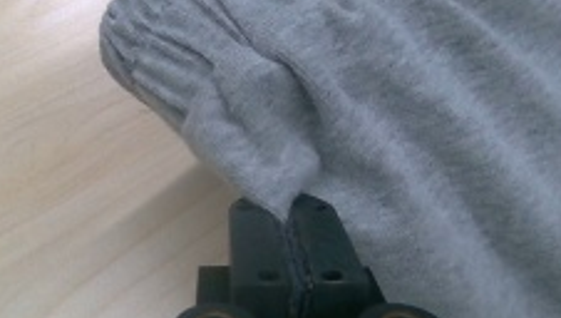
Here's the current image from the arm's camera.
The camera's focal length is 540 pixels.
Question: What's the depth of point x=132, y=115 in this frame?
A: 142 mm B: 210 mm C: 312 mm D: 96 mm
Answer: B

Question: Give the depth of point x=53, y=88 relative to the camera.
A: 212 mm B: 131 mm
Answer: A

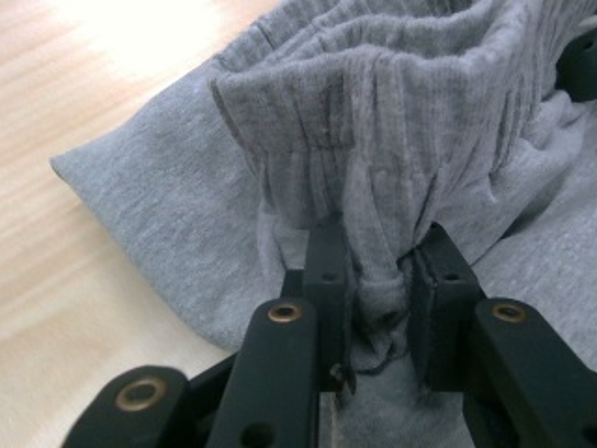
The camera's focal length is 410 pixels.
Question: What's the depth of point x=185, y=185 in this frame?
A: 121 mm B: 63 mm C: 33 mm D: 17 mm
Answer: A

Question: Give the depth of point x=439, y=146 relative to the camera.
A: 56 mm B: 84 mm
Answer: B

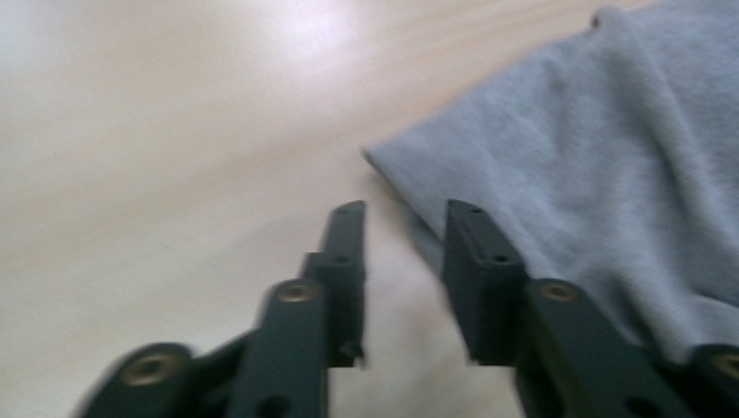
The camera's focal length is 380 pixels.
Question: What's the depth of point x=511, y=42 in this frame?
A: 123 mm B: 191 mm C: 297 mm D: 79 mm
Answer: B

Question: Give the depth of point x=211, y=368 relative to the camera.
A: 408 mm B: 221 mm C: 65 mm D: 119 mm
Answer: C

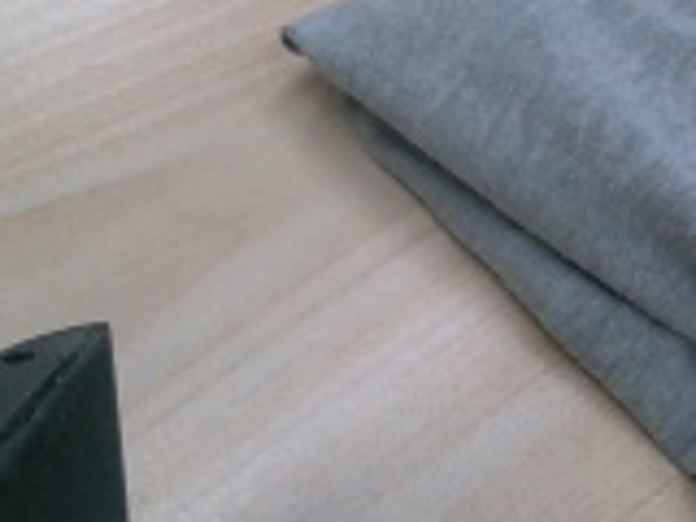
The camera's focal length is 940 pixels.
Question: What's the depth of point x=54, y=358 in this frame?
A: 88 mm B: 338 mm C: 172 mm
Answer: A

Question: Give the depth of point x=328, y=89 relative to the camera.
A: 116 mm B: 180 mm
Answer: B

